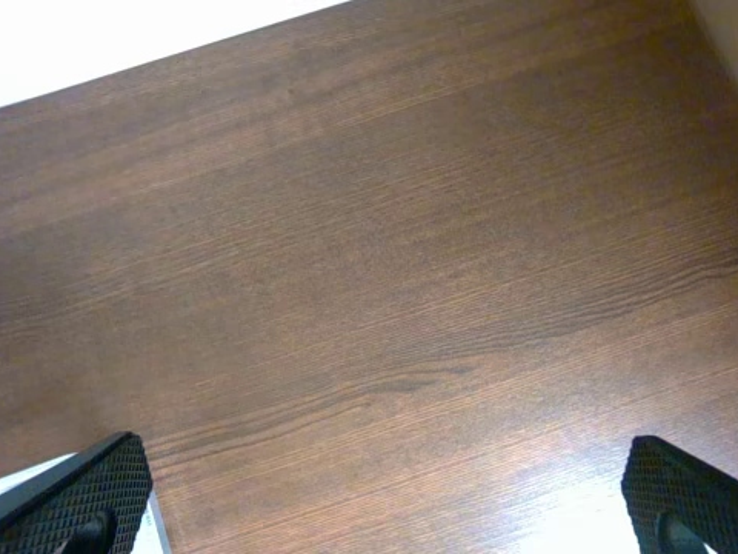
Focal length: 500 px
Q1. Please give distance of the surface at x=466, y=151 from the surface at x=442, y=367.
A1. 8.7 in.

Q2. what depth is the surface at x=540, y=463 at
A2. 17.6 in.

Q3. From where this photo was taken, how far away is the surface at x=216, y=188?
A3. 20.3 in.

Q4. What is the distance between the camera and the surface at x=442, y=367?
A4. 18.4 in.

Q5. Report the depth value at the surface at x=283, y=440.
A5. 18.0 in.

